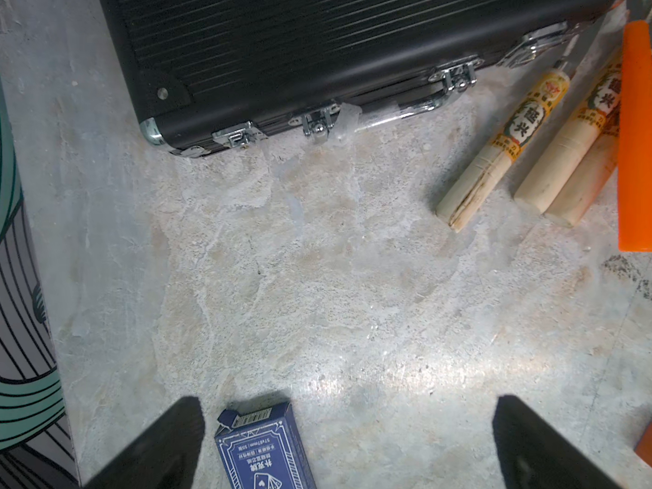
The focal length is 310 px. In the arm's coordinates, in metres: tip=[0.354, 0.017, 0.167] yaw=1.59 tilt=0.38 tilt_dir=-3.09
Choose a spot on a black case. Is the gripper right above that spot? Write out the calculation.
Black case: at (256, 37)
Spot straight below the gripper: (350, 278)
Offset right in the picture ~ -0.052 m
Offset up in the picture ~ 0.146 m
Picture right, in the arm's axes = (cos(yaw), sin(yaw)) = (cos(1.59), sin(1.59)) = (-0.019, 1.000)
Picture up, in the arm's axes = (-sin(yaw), cos(yaw)) = (-1.000, -0.019)
Move = offset right * picture right + offset up * picture up = -0.052 * (-0.019, 1.000) + 0.146 * (-1.000, -0.019) = (-0.145, -0.055) m
Target = tip + move = (0.354, 0.017) + (-0.145, -0.055) = (0.209, -0.038) m
Length of the move = sqrt((-0.145)**2 + (-0.055)**2) = 0.155 m
Lined up (within 0.02 m)? 0.155 >= 0.02, so no
